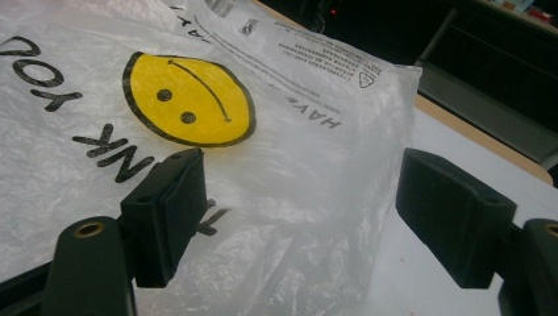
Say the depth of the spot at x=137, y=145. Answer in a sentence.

I'd estimate 20.8 centimetres.

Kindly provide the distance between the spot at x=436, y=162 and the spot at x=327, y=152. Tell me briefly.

Just about 17.0 centimetres.

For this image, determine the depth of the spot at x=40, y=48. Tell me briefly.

Looks like 25.7 centimetres.

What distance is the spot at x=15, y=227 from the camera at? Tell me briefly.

14.9 centimetres.

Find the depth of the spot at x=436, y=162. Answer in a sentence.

It's 8.6 centimetres away.

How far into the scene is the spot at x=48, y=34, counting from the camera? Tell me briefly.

About 27.4 centimetres.

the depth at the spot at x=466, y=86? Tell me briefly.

Looks like 145.1 centimetres.

